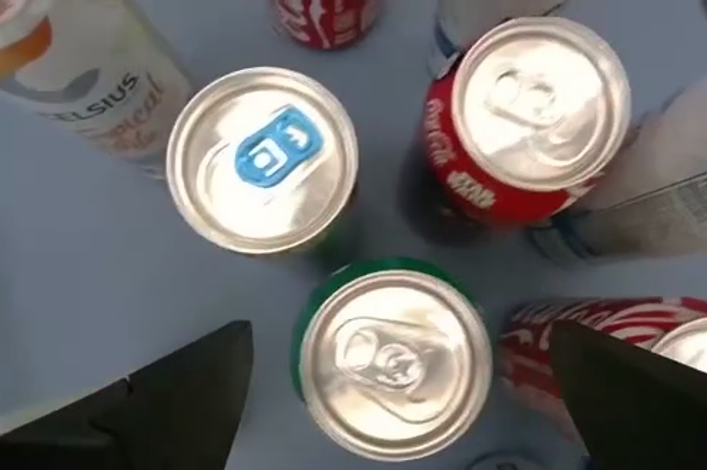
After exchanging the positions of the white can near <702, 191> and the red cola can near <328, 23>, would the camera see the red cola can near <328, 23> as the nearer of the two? Yes
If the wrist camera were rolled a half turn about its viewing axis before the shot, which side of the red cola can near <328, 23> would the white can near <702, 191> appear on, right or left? Left
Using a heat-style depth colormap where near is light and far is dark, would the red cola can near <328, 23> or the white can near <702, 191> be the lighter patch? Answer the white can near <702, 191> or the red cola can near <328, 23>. The white can
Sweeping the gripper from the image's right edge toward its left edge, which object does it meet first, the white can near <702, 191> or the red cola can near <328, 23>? The white can
